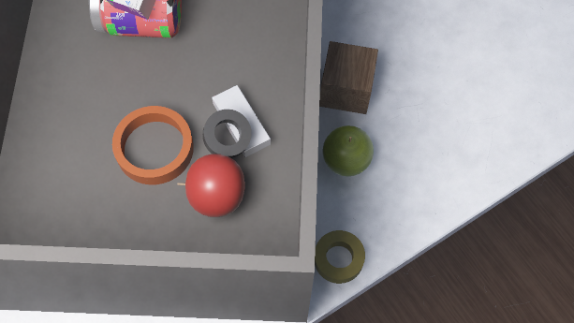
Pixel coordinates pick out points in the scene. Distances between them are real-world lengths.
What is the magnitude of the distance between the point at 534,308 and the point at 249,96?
968 millimetres

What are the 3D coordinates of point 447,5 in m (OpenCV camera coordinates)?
(0.220, -0.214, 1.036)

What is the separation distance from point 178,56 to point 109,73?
0.302 ft

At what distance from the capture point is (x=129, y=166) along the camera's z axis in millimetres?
909

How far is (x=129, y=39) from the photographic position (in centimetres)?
100.7

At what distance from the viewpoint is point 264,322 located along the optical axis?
0.863 meters

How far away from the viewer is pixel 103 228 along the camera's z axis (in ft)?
2.964

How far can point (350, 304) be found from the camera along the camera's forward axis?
163.5cm

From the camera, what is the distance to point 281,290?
727mm

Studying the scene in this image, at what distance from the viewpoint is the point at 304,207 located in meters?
0.685

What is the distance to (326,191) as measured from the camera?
36.49 inches

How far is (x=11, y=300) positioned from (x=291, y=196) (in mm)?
337

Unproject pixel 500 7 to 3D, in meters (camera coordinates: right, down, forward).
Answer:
(0.293, -0.212, 1.035)

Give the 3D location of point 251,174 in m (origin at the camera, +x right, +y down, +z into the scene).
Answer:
(-0.044, 0.016, 0.932)

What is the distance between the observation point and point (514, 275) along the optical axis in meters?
1.662
